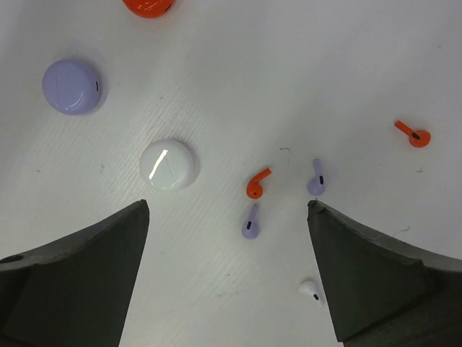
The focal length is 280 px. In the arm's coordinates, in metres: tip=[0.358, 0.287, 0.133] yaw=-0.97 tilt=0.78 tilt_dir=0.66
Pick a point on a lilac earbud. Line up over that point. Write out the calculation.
Lilac earbud: at (250, 229)
Going straight down, the gripper lands at: (236, 178)
Offset right in the image ≈ 0.014 m
Offset up in the image ≈ -0.046 m
Image right, in the arm's axes = (cos(yaw), sin(yaw)) = (cos(-0.97), sin(-0.97)) = (0.565, -0.825)
Image up, in the arm's axes = (-sin(yaw), cos(yaw)) = (0.825, 0.565)
Move = offset right × image right + offset up × image up = 0.014 × (0.565, -0.825) + (-0.046) × (0.825, 0.565) = (-0.030, -0.038) m
New position = tip + move = (0.358, 0.287) + (-0.030, -0.038) = (0.328, 0.249) m
Length of the move = √((-0.030)² + (-0.038)²) = 0.048 m
Lined up before the move (within 0.02 m)? 0.048 ≥ 0.02, so no
